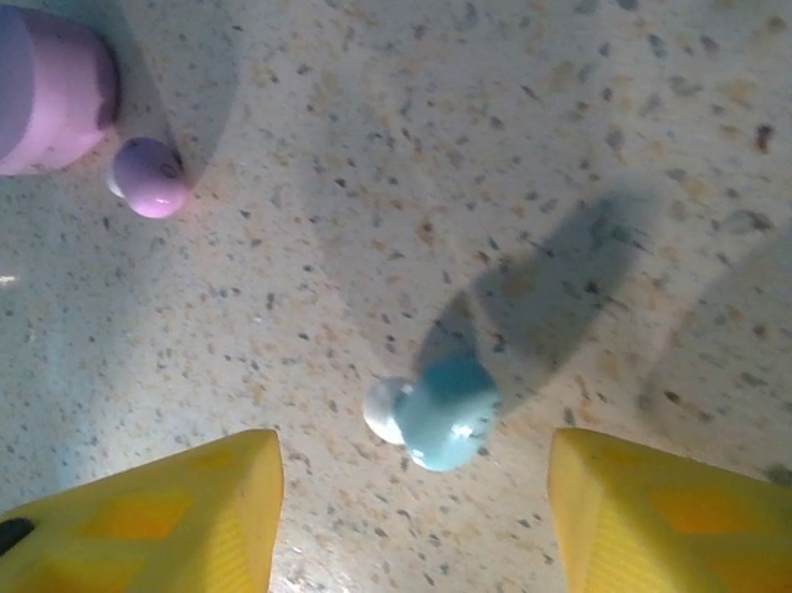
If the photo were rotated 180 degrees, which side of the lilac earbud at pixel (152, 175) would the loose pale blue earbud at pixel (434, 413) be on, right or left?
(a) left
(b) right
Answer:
a
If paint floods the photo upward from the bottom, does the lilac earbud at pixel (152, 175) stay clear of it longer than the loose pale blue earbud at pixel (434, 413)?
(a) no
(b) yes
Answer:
b
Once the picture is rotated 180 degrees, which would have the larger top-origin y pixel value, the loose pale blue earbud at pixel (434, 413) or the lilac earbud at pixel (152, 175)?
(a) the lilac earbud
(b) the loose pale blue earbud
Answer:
a
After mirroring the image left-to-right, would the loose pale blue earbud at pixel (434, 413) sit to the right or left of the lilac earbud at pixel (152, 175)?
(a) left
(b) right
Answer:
a
